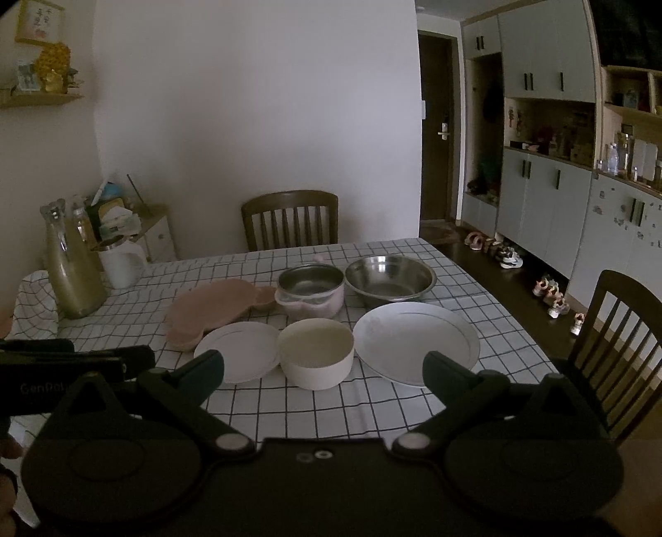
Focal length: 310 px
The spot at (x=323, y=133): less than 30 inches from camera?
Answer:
No.
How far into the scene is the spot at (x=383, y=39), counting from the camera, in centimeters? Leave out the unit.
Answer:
109.9
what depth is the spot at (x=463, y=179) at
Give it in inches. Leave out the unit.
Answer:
115.3
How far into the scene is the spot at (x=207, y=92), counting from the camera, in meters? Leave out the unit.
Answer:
1.127
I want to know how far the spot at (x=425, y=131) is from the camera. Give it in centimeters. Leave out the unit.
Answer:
284.2
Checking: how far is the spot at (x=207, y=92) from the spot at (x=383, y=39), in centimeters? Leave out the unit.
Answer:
85.3
